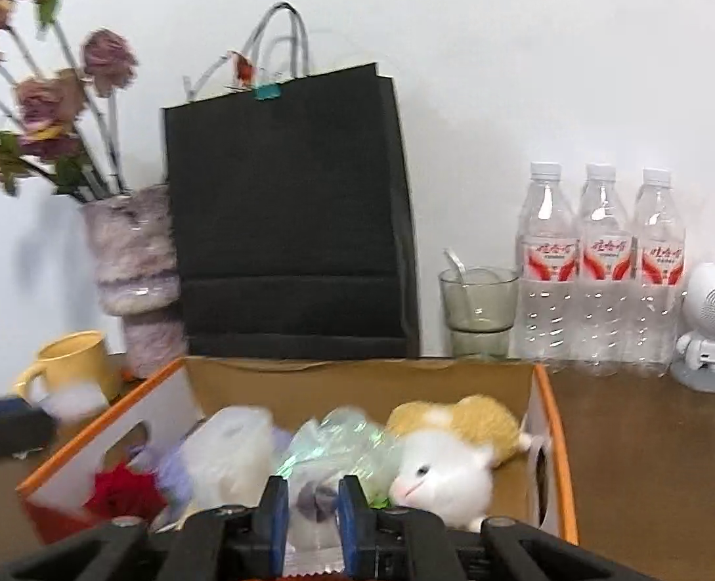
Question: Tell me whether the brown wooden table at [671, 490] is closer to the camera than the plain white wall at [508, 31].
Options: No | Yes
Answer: Yes

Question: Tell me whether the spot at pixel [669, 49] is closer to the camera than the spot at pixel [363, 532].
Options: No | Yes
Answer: No

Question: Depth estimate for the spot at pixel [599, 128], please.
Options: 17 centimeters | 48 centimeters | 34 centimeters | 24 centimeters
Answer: 48 centimeters

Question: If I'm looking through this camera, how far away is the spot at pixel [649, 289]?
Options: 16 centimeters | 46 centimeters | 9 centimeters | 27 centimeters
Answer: 46 centimeters

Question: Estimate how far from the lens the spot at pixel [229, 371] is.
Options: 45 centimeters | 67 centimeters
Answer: 45 centimeters

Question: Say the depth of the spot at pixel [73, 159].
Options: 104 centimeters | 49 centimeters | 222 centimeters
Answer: 49 centimeters

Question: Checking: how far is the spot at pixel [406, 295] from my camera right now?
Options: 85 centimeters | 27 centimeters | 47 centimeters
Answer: 47 centimeters

